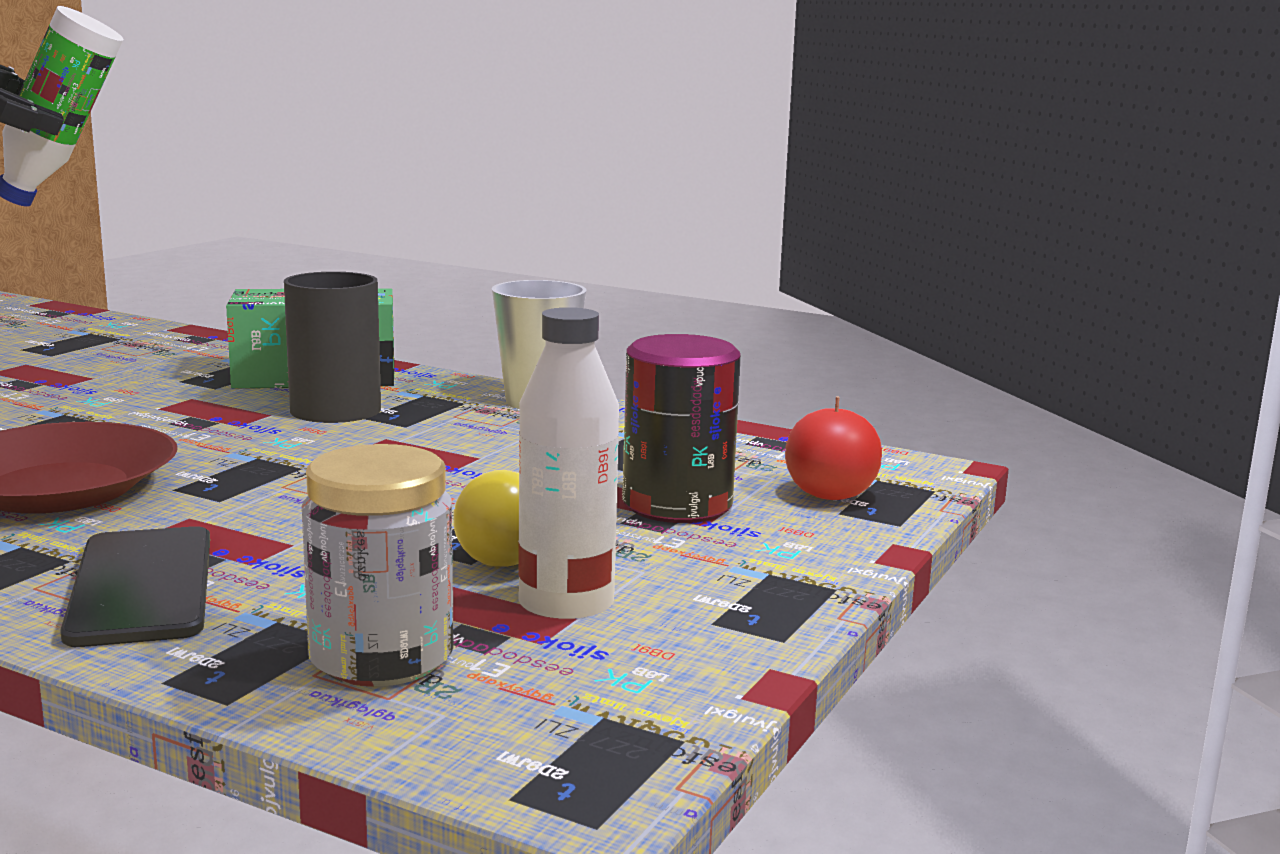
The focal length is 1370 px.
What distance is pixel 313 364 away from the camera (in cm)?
105.9

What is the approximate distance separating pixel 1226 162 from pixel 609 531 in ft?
10.506

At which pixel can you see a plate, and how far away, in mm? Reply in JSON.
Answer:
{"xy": [76, 464], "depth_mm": 948}

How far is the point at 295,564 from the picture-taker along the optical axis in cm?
80.2

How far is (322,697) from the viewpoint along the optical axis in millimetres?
651

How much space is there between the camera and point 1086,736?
2314 mm

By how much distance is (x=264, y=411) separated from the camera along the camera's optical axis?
1096mm

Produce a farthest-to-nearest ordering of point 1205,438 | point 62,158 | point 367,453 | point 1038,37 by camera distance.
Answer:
point 1038,37 > point 1205,438 > point 62,158 > point 367,453

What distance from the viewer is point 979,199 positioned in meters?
4.491

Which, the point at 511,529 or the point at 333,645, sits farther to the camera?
the point at 511,529

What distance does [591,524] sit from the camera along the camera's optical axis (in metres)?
0.730

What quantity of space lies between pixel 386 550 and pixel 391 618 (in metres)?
0.035

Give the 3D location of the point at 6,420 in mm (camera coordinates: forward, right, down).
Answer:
(1054, -488, -5)

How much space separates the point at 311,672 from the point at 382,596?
0.066m

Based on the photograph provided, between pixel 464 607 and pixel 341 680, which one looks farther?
pixel 464 607

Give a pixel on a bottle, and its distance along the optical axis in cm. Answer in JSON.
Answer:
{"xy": [62, 91], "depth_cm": 108.8}

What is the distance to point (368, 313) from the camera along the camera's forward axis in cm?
106.6

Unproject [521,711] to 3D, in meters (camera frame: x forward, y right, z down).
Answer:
(0.643, -0.056, 0.134)

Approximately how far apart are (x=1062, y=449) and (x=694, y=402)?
3.220 metres
